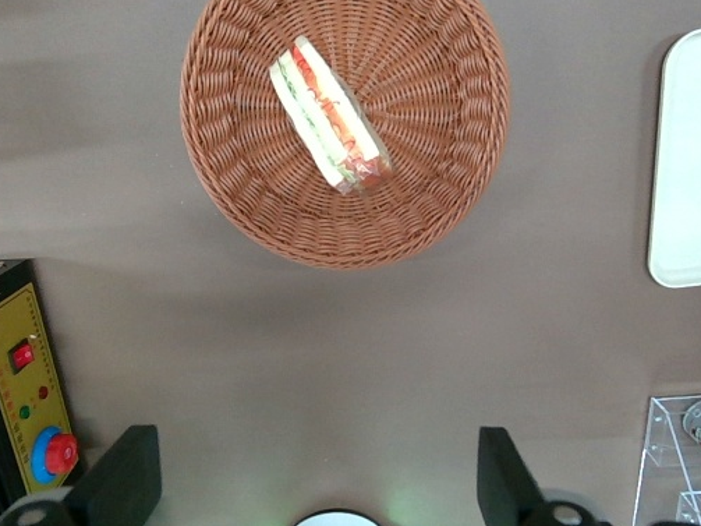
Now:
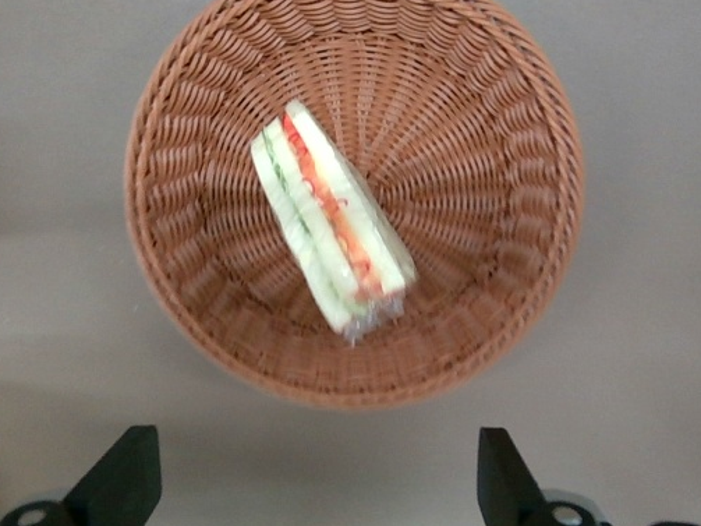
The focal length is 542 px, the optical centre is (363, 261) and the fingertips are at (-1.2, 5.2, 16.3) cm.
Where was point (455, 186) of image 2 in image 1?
[419, 101]
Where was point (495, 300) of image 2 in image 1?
[451, 186]
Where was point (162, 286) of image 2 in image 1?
[206, 175]
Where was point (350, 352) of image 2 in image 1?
[344, 230]
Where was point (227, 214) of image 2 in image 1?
[252, 125]
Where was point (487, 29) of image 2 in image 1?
out of view
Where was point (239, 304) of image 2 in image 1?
[261, 194]
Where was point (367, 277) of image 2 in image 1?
[353, 149]
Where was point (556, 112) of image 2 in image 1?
[488, 40]
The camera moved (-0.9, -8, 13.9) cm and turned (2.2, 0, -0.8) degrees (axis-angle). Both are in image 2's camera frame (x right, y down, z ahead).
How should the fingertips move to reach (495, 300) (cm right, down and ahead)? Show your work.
In image 1: (451, 186)
Lens distortion: small
With the camera's turn undone = (451, 186) rotated by (-2.2, 0, 0.8) degrees = (451, 208)
Disparity in y = 208 - 300 = -92 px
Pixels from centre = 208 - 261 = -53 px
Depth = (focal length × move down - pixels from centre × move ahead) / disparity = (542 × (-8) - (-53) × 13.9) / (-92) = (-4336 - (-736.7)) / (-92) = -3599.3 / (-92) = 39.1 cm
Right of the camera = (x - centre x) × depth / focal length = (495 - 363) × 39.1 / 542 = 9.5 cm
Down from the camera = (y - centre y) × depth / focal length = (300 - 261) × 39.1 / 542 = 2.8 cm
Offset = (right, down, depth) - fingertips = (9.5, 2.8, 39.1) - (-1.2, 5.2, 16.3) = (10.7, -2.4, 22.8) cm
Between the fingers? no
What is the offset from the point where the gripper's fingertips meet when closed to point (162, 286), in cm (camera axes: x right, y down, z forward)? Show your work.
In image 1: (206, 175)
Lens distortion: small
With the camera's turn undone = (206, 175) rotated by (-2.2, 0, 0.8) degrees = (208, 194)
Disparity in y = 194 - 286 = -92 px
Pixels from centre = 194 - 261 = -67 px
Depth = (focal length × move down - pixels from centre × move ahead) / disparity = (542 × (-8) - (-67) × 13.9) / (-92) = (-4336 - (-931.3)) / (-92) = -3404.7 / (-92) = 37.0 cm
Right of the camera = (x - centre x) × depth / focal length = (162 - 363) × 37.0 / 542 = -13.7 cm
Down from the camera = (y - centre y) × depth / focal length = (286 - 261) × 37.0 / 542 = 1.7 cm
Offset = (right, down, depth) - fingertips = (-13.7, 1.7, 37.0) - (-1.2, 5.2, 16.3) = (-12.5, -3.5, 20.7) cm
Between the fingers? no
